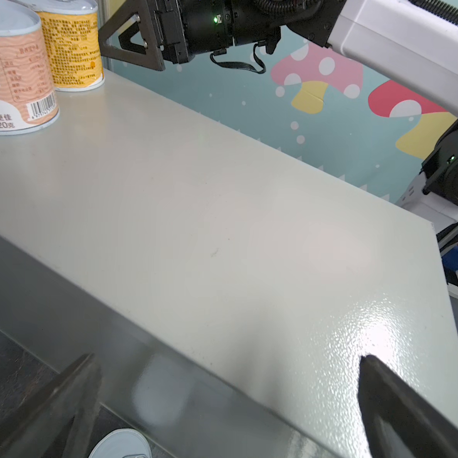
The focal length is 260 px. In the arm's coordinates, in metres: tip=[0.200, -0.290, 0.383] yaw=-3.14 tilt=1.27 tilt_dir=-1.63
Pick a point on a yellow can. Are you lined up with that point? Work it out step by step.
Yellow can: at (69, 18)
Going straight down, the gripper lands at: (212, 394)
Gap right in the image ~ -0.141 m
Gap up in the image ~ 0.239 m
Image right, in the arm's axes = (cos(yaw), sin(yaw)) = (cos(-3.14), sin(-3.14)) = (-1.000, -0.002)
Image up, in the arm's axes = (-sin(yaw), cos(yaw)) = (0.002, -1.000)
Move = gap right * image right + gap up * image up = -0.141 * (-1.000, -0.002) + 0.239 * (0.002, -1.000) = (0.141, -0.239) m
Goal = tip + move = (0.200, -0.290) + (0.141, -0.239) = (0.341, -0.529) m
Distance to move = sqrt(0.141**2 + (-0.239)**2) = 0.277 m
Lined up (within 0.02 m)? 0.277 >= 0.02, so no
